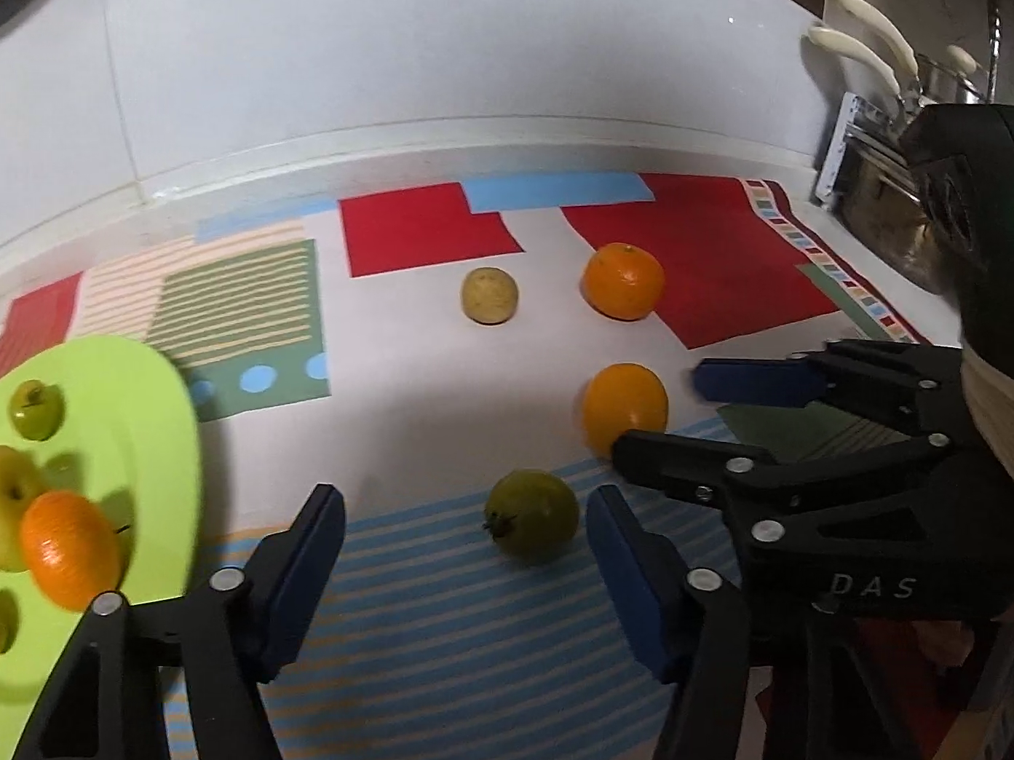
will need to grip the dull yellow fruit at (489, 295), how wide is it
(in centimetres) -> Probably around 2.8 centimetres.
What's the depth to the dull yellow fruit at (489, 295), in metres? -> Estimated at 0.203 metres.
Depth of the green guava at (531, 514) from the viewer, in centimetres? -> Somewhere near 12.3 centimetres.
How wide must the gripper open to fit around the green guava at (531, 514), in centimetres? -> About 2.8 centimetres.
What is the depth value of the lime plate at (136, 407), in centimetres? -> The depth is 15.4 centimetres.
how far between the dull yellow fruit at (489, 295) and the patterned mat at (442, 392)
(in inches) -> About 2.0 inches.
